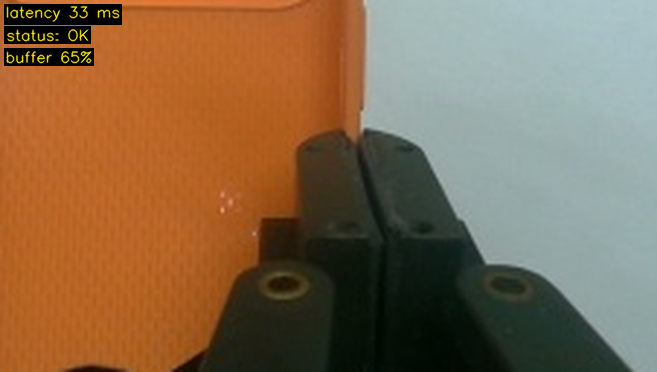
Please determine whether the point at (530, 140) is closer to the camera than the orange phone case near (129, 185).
no
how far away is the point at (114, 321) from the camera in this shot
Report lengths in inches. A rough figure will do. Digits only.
4
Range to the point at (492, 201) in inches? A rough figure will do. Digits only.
10
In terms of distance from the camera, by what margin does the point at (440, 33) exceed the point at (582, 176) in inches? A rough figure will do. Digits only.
2
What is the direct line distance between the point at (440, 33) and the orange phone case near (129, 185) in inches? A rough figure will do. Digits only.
10
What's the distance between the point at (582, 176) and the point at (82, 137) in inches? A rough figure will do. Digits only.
9
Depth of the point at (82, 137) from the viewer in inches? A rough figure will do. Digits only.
4
